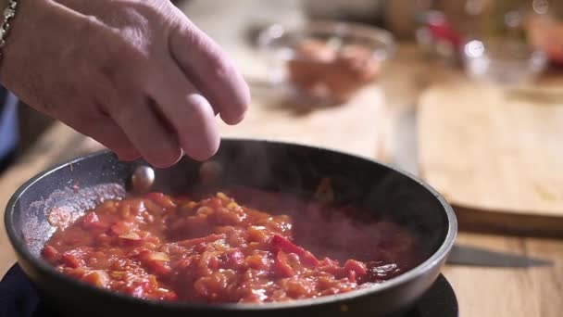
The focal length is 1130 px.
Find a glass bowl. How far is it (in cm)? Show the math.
Location: (325, 57)
Edges: (267, 58), (391, 55)
Size in pixels = √((391 - 267)² + (58 - 55)²) = 124 px
Physical size ≈ 14.1 cm
Depth = focal length × physical size / size in pixels = 1130 × 14.1 / 124 = 128.5 cm
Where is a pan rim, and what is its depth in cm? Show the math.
Location: (241, 308)
Edges: (11, 241), (452, 245)
Size in pixels = √((452 - 11)² + (245 - 241)²) = 441 px
Physical size ≈ 24.5 cm
Depth = focal length × physical size / size in pixels = 1130 × 24.5 / 441 = 62.8 cm
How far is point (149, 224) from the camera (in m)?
0.759
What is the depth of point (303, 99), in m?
1.236
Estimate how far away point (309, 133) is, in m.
1.128
